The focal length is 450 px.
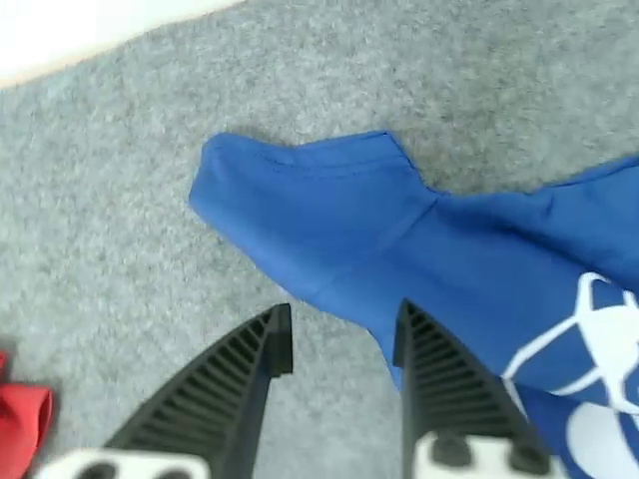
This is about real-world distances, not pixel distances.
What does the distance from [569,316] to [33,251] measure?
0.282m

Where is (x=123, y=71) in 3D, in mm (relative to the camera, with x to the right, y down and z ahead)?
(-116, -101, 271)

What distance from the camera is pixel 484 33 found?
234 mm

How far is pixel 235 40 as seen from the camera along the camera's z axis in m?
0.261

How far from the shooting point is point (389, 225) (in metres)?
0.217

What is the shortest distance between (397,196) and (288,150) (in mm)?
63

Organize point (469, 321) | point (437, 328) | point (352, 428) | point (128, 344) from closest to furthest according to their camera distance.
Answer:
point (437, 328)
point (469, 321)
point (352, 428)
point (128, 344)

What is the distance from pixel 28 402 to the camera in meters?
0.241

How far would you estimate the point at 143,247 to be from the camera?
0.251 metres

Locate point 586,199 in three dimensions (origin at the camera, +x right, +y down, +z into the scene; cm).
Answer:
(12.4, -1.9, 20.9)

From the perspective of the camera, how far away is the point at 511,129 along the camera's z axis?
224mm

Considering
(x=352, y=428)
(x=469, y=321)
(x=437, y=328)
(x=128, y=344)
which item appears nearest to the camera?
(x=437, y=328)

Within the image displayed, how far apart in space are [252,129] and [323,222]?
0.073m

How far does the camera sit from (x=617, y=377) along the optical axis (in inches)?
7.04

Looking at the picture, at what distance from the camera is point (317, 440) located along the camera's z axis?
21.9cm

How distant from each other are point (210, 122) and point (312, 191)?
0.255 feet

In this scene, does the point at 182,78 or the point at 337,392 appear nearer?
the point at 337,392

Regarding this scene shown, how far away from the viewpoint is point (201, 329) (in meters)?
0.237

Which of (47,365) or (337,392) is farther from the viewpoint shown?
(47,365)

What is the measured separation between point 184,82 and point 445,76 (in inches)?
5.78

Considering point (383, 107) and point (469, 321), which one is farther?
point (383, 107)

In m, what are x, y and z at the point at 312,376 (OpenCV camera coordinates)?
(-0.003, 0.068, 0.224)

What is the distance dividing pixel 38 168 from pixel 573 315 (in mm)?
296
